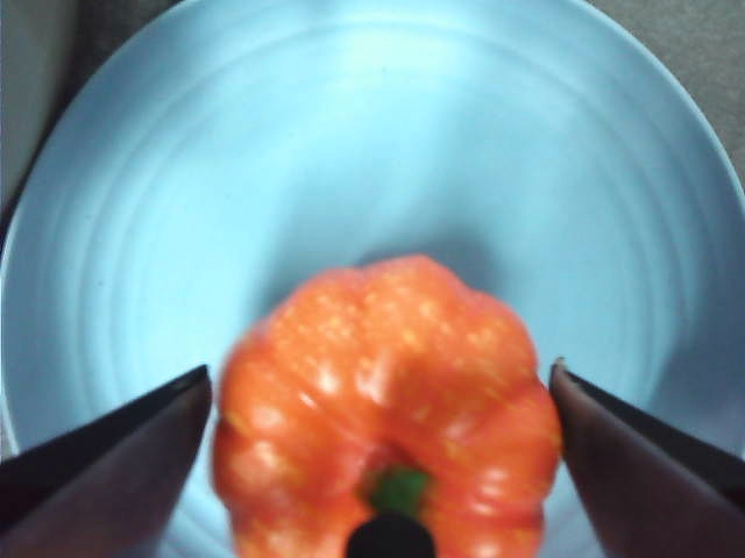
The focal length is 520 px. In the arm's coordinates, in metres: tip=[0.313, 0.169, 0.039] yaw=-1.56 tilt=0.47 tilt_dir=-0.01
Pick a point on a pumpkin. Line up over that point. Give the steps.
Pumpkin: pixel (391, 349)
Where the gripper would land: (381, 378)
Error right in the image: about 0.001 m
Error up in the image: about 0.009 m
Image right, in the arm's axes = (cos(yaw), sin(yaw)) = (cos(-1.56), sin(-1.56)) = (0.011, -1.000)
Image up, in the arm's axes = (-sin(yaw), cos(yaw)) = (1.000, 0.011)
Move = error right * image right + error up * image up = 0.001 * (0.011, -1.000) + 0.009 * (1.000, 0.011) = (0.009, -0.001) m
Goal = tip + move = (0.313, 0.169) + (0.009, -0.001) = (0.322, 0.168) m
Length of the move = sqrt(0.009^2 + (-0.001)^2) = 0.009 m
Lined up to begin with (within 0.02 m)? 0.009 < 0.02, so yes
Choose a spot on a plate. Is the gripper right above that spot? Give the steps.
Plate: pixel (348, 141)
Where the gripper would land: (381, 378)
Error right in the image: about -0.011 m
Error up in the image: about 0.071 m
Image right, in the arm's axes = (cos(yaw), sin(yaw)) = (cos(-1.56), sin(-1.56)) = (0.011, -1.000)
Image up, in the arm's axes = (-sin(yaw), cos(yaw)) = (1.000, 0.011)
Move = error right * image right + error up * image up = -0.011 * (0.011, -1.000) + 0.071 * (1.000, 0.011) = (0.071, 0.012) m
Goal = tip + move = (0.313, 0.169) + (0.071, 0.012) = (0.384, 0.181) m
Length of the move = sqrt(0.071^2 + 0.012^2) = 0.072 m
Lined up (within 0.02 m)? 0.072 >= 0.02, so no
